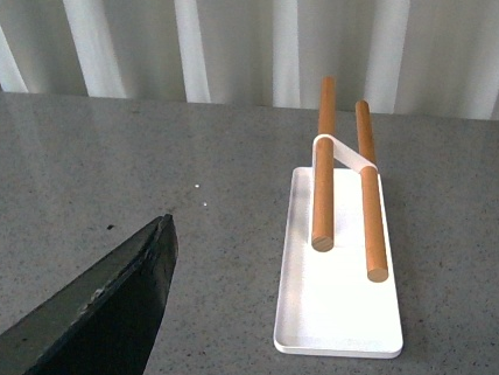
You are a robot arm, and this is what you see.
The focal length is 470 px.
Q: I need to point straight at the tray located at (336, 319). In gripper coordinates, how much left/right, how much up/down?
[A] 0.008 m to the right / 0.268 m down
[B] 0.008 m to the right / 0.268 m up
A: A
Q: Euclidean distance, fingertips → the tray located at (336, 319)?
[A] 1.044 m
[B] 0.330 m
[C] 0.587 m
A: B
